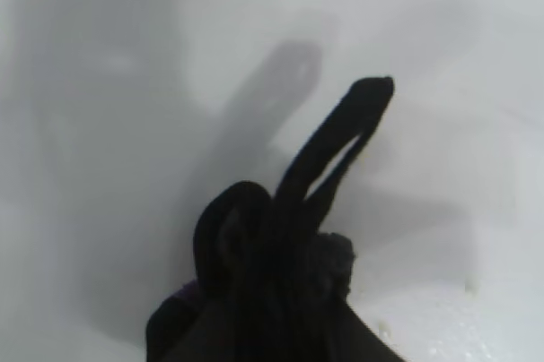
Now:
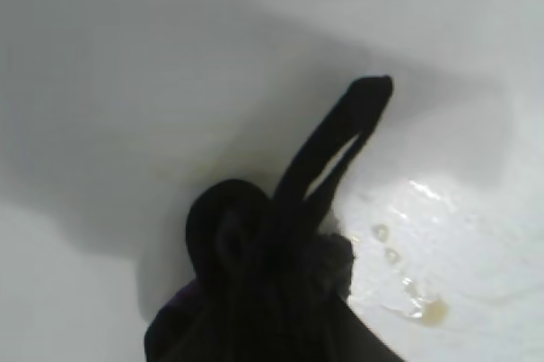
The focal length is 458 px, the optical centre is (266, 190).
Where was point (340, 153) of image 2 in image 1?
moved
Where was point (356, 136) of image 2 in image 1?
moved
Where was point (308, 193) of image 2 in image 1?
moved
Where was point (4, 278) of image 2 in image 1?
out of view
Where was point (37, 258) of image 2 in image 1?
out of view
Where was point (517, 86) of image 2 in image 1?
out of view
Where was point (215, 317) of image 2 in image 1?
on the gripper
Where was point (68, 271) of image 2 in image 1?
out of view
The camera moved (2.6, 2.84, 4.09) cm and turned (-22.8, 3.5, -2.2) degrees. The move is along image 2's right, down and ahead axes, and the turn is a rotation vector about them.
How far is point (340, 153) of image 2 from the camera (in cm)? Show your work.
Same point in image 1: it moved, so can't triangulate
Depth: about 12.2 cm
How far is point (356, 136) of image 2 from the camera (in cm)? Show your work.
Same point in image 1: it moved, so can't triangulate
Depth: about 12.0 cm
